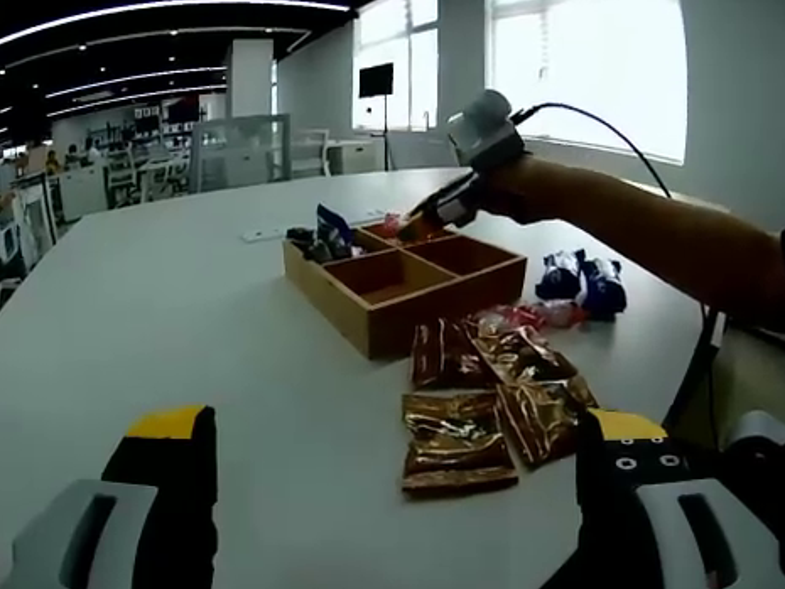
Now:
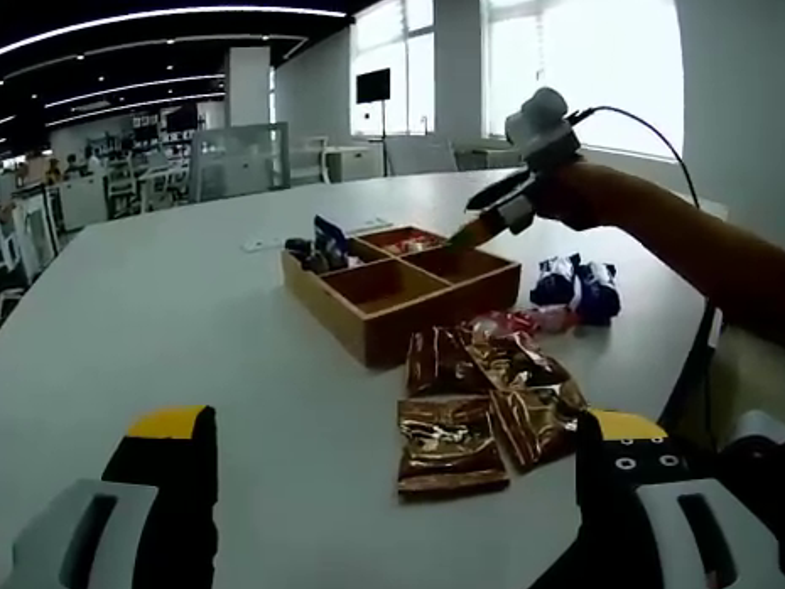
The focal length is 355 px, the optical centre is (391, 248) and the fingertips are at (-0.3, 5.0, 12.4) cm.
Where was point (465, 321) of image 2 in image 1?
[470, 314]
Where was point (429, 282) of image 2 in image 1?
[433, 274]
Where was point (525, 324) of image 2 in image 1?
[531, 318]
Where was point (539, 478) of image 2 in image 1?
[545, 476]
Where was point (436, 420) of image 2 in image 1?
[443, 414]
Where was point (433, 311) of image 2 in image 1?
[437, 303]
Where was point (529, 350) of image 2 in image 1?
[536, 344]
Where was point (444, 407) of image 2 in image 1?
[451, 401]
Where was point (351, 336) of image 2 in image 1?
[355, 328]
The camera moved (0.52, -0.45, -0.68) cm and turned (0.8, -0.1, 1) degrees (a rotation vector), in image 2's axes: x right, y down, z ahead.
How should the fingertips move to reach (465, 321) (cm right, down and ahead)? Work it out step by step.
In image 1: (470, 314)
Lens distortion: small
With the camera's turn undone = (470, 314) rotated by (-0.8, 0.1, -1) degrees = (472, 318)
Shift in x = 472 − 465 = 7 px, too small to triangulate
Depth ≈ 33.8 cm
Right of the camera ≈ 7.3 cm
Down from the camera ≈ 7.2 cm
From the fingertips = (right, down, depth) − fingertips = (7.3, 7.2, 33.8) − (-0.3, 5.0, 12.4) = (7.6, 2.2, 21.4) cm
Would closing now pinch that exact spot? no
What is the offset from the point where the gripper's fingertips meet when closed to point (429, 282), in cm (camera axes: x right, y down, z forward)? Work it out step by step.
In image 1: (433, 274)
Lens distortion: small
With the camera's turn undone = (433, 274) rotated by (-0.8, 0.1, -1) degrees = (434, 278)
Shift in x = 434 − 429 = 5 px, too small to triangulate
Depth ≈ 35.5 cm
Right of the camera = (x − centre x) × depth ÷ focal length = (429 − 391) × 35.5 ÷ 355 = 3.8 cm
Down from the camera = (y − centre y) × depth ÷ focal length = (282 − 248) × 35.5 ÷ 355 = 3.4 cm
From the fingertips = (right, down, depth) − fingertips = (3.8, 3.4, 35.5) − (-0.3, 5.0, 12.4) = (4.1, -1.6, 23.1) cm
Would closing now pinch that exact spot? no
